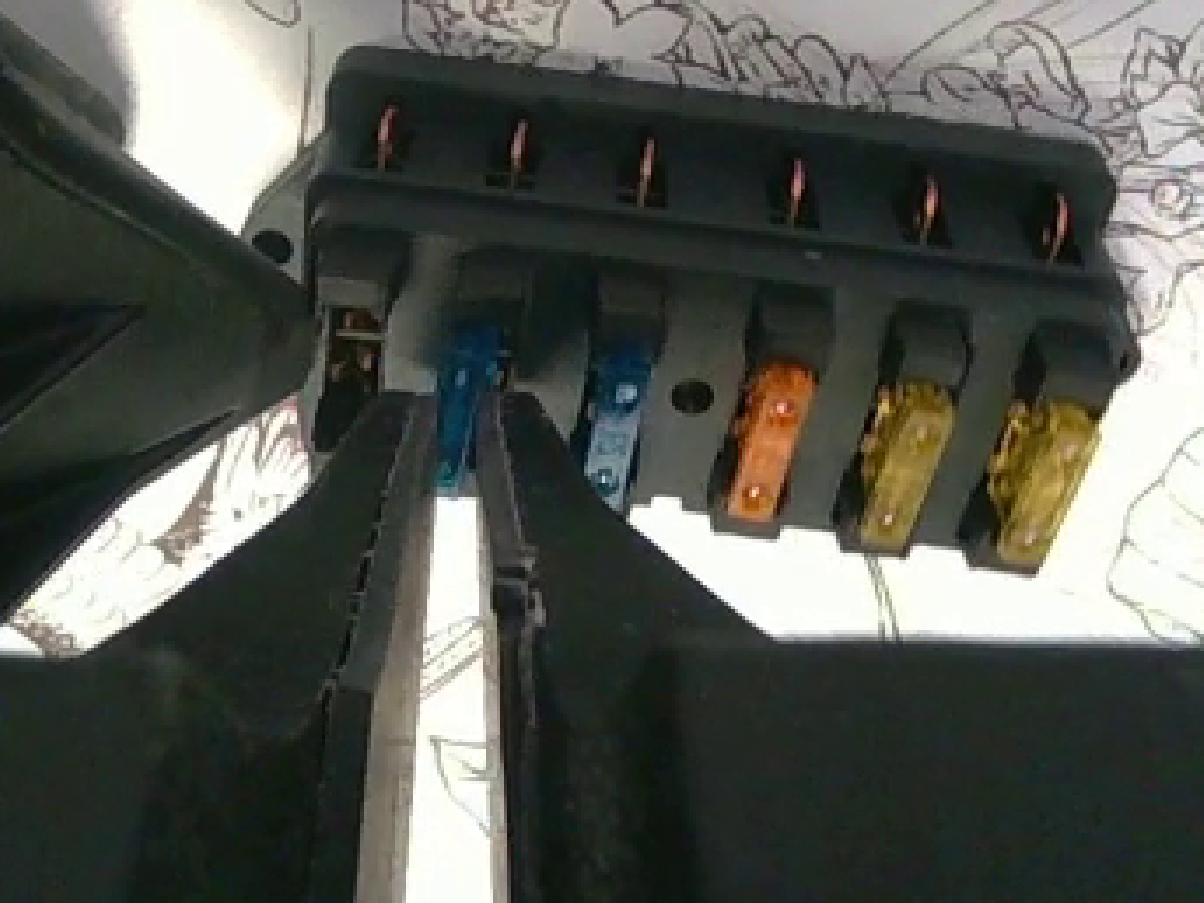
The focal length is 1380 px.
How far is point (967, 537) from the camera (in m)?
0.170
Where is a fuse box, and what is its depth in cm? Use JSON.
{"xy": [813, 316], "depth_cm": 15.2}
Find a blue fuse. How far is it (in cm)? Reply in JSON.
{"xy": [624, 369], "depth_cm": 15.1}
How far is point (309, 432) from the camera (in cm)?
16.8
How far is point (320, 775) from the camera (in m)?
0.071
